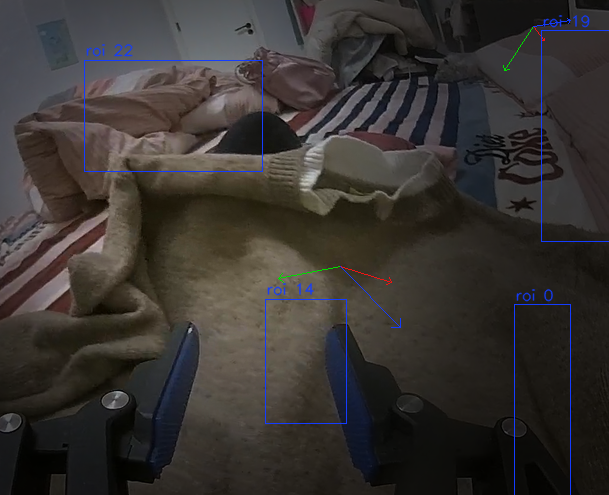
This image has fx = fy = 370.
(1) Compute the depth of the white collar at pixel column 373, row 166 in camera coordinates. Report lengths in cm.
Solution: That's 35.1 cm.
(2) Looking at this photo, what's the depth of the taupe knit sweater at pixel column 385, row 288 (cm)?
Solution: Maybe 31.0 cm.
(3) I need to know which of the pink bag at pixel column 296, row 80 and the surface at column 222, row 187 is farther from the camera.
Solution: The pink bag at pixel column 296, row 80 is further.
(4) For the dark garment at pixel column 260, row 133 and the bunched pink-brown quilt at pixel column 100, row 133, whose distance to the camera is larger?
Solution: The bunched pink-brown quilt is further away.
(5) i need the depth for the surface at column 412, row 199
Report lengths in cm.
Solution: The depth is 35.6 cm.
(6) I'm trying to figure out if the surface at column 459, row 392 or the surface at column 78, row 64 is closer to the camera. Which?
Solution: It's the surface at column 459, row 392.
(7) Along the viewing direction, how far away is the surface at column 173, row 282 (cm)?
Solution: It's roughly 32.7 cm from the lens.
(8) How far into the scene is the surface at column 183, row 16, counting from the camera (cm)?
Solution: Its depth is about 293.0 cm.
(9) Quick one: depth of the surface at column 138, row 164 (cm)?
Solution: Roughly 31.9 cm.
